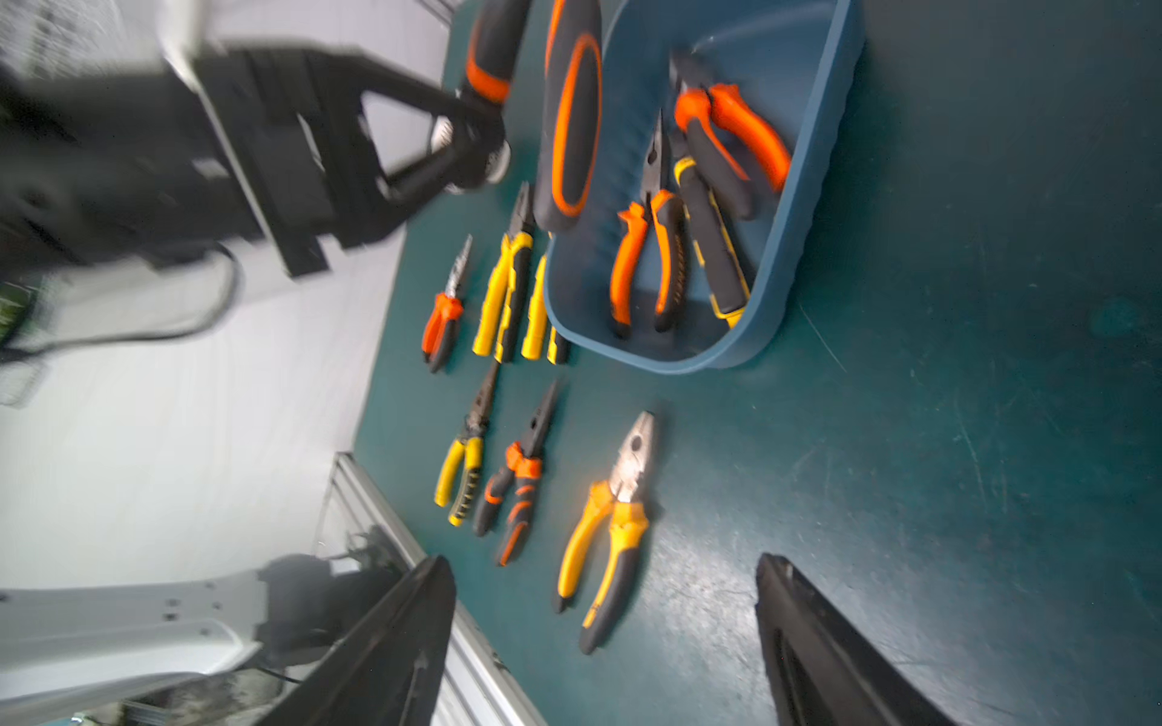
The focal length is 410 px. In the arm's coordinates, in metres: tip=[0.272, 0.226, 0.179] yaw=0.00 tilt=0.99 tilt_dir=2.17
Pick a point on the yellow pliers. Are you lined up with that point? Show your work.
Yellow pliers: pixel (615, 497)
Spot straight below the gripper: (804, 531)
Error right in the image ≈ -0.116 m
Error up in the image ≈ 0.014 m
Image right, in the arm's axes = (cos(yaw), sin(yaw)) = (cos(0.00), sin(0.00)) = (1.000, 0.000)
Image up, in the arm's axes = (-sin(yaw), cos(yaw)) = (0.000, 1.000)
Move = error right × image right + error up × image up = -0.116 × (1.000, 0.000) + 0.014 × (0.000, 1.000) = (-0.116, 0.014) m
New position = tip + move = (0.272, 0.226) + (-0.116, 0.014) = (0.156, 0.240) m
Length of the move = √((-0.116)² + 0.014²) = 0.117 m
Lined up (within 0.02 m)? 0.117 ≥ 0.02, so no
